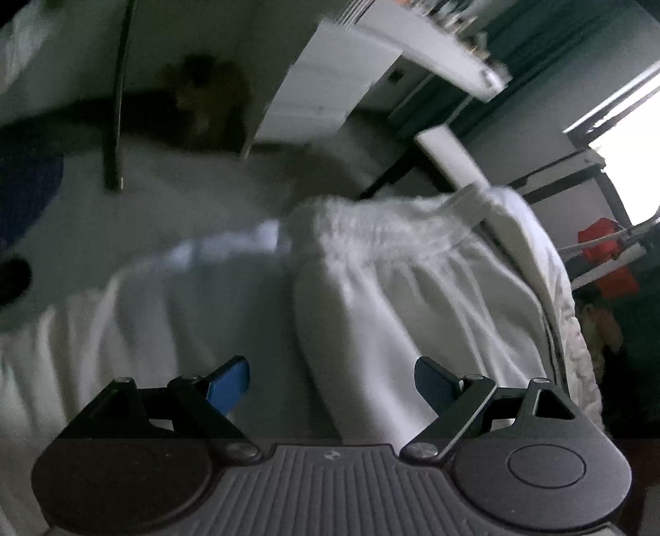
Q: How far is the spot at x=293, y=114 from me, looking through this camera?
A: 95.8cm
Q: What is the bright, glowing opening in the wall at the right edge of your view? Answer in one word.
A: Window
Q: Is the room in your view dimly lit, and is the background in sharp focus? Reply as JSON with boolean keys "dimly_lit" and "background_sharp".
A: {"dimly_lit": true, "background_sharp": false}
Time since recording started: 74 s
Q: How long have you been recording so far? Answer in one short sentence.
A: I have been recording for 74 seconds.
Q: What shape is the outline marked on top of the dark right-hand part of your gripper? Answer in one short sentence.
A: It is an oval.
